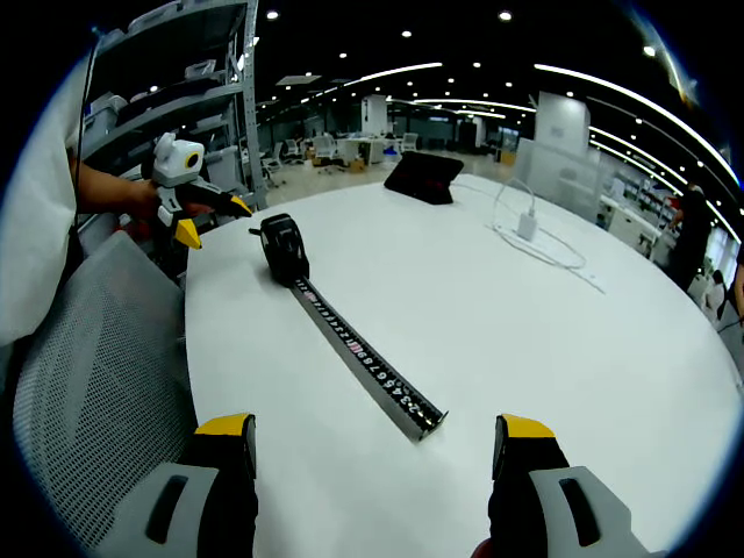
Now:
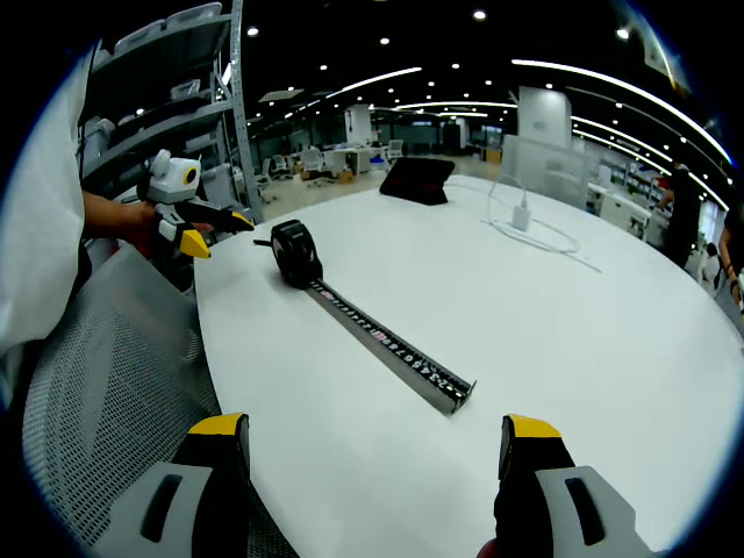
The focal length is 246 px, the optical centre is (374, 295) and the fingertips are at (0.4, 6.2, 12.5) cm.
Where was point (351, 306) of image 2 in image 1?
[332, 310]
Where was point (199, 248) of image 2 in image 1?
[191, 238]
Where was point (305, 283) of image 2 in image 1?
[290, 280]
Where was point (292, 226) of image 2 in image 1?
[281, 220]
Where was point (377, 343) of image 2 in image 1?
[352, 355]
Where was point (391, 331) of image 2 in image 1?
[368, 344]
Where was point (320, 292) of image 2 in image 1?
[303, 292]
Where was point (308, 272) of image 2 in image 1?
[294, 270]
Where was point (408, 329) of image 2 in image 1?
[388, 342]
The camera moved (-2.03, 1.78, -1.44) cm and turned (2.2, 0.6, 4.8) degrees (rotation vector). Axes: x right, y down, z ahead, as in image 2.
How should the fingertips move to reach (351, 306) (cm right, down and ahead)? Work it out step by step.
In image 1: (332, 310)
Lens distortion: small
Without the rotation = (332, 310) rotated by (-2.2, -0.6, -4.8) degrees = (331, 323)
Parallax in x = 331 − 351 = -20 px
Pixels from centre = 331 − 374 = -43 px
Depth = (focal length × move right − pixels from centre × move ahead) / parallax = (246 × (-2.03) − (-43) × (-1.44)) / (-20) = (-499.38 − 61.92) / (-20) = -561.3 / (-20) = 28.1 cm
Right of the camera = (x − centre x) × depth / focal length = (351 − 374) × 28.1 / 246 = -2.6 cm
Down from the camera = (y − centre y) × depth / focal length = (306 − 295) × 28.1 / 246 = 1.3 cm
Offset = (right, down, depth) − fingertips = (-2.6, 1.3, 28.1) − (0.4, 6.2, 12.5) = (-3.0, -4.9, 15.6) cm
Between the fingers? no
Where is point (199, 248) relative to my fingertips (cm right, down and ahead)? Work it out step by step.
In image 1: (191, 238)
Lens distortion: too large to triangulate
Depth by eye ≈ 22.9 cm
Right of the camera ≈ -20.3 cm
Down from the camera ≈ -5.5 cm
Offset = (right, down, depth) − fingertips = (-20.3, -5.5, 22.9) − (0.4, 6.2, 12.5) = (-20.7, -11.7, 10.4) cm
Between the fingers? no
